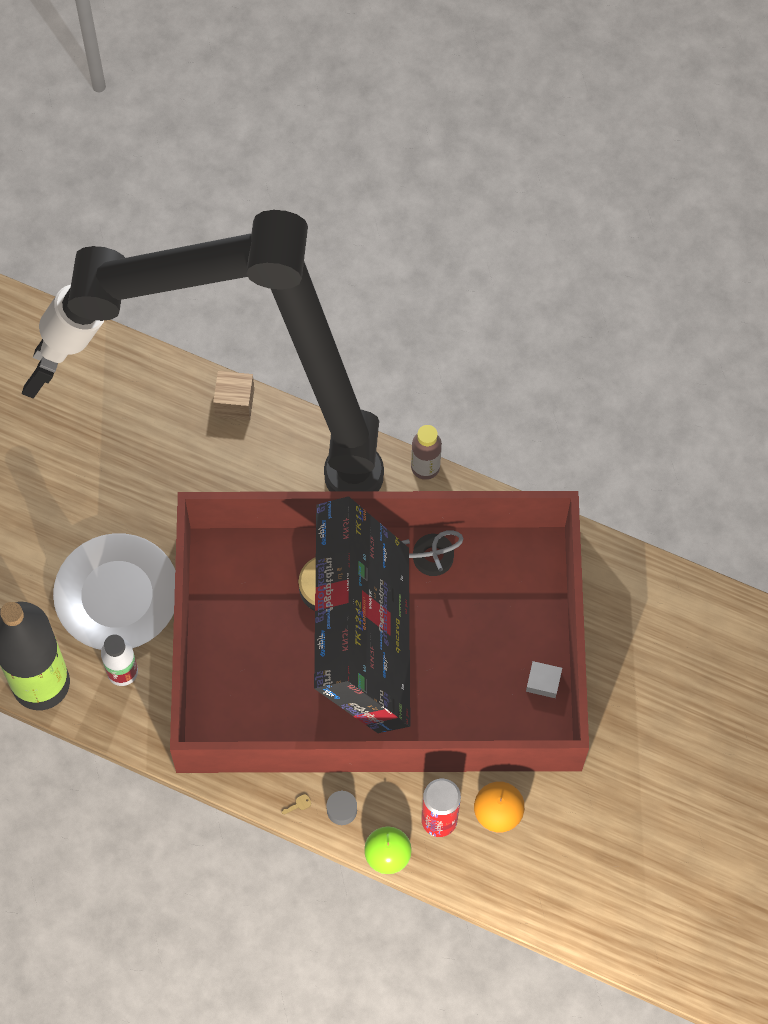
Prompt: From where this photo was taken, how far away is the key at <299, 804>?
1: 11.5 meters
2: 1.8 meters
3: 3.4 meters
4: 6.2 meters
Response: 3: 3.4 meters

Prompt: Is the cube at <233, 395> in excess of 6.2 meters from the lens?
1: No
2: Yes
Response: 1: No

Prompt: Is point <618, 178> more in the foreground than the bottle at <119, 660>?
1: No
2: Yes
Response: 1: No

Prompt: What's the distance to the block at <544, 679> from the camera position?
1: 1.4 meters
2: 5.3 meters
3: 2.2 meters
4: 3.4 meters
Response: 4: 3.4 meters

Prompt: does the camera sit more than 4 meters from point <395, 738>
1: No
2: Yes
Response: 1: No

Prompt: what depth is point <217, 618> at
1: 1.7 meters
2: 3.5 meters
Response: 2: 3.5 meters

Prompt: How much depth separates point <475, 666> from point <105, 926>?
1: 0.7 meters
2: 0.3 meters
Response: 1: 0.7 meters

